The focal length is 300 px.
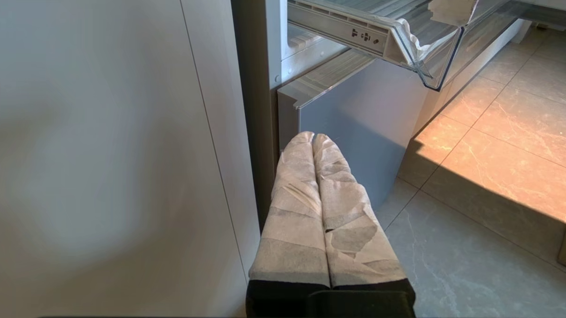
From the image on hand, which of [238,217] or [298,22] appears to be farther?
[238,217]

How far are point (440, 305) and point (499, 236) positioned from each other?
1.276 ft

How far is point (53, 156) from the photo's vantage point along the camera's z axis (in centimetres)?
29.5

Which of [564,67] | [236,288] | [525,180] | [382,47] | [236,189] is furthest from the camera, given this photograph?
[564,67]

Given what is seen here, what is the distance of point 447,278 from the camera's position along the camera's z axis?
103.4cm

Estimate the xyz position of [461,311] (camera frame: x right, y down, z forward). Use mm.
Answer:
(566, 486, 957)

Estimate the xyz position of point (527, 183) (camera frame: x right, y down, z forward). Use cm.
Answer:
(106.4, 10.6, 130.8)

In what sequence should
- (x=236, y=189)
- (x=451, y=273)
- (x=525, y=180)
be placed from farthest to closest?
(x=525, y=180) → (x=451, y=273) → (x=236, y=189)

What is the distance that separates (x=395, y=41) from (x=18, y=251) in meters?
0.476

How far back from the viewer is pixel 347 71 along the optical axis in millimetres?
504

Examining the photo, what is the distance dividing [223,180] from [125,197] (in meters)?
0.166

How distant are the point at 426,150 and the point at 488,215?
15.50 inches

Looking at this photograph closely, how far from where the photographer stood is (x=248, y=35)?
417 millimetres

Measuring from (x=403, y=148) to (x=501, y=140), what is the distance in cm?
82.5

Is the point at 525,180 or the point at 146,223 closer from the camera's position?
the point at 146,223

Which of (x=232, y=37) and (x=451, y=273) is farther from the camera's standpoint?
(x=451, y=273)

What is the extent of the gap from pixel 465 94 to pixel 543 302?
3.879ft

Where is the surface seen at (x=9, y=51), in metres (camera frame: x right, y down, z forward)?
(-0.209, -0.082, 0.235)

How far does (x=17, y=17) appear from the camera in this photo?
22.9cm

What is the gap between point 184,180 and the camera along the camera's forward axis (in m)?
0.446

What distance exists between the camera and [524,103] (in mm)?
1700

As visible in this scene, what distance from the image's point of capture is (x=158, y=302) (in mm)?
544

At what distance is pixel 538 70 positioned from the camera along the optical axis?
193.5cm
